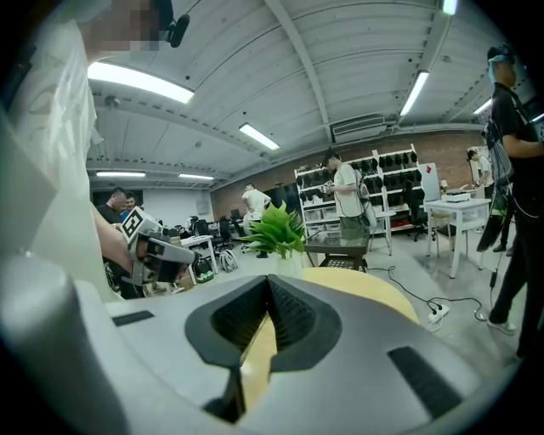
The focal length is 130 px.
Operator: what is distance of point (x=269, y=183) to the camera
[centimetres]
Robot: Maybe 443.1 cm.
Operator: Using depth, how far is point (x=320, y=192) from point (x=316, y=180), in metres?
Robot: That's roughly 0.316 m.
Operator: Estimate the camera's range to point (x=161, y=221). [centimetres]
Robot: Roughly 270.9 cm.
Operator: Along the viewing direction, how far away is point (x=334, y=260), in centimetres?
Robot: About 139.4 cm from the camera.
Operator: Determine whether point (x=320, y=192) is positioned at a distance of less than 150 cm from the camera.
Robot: No.
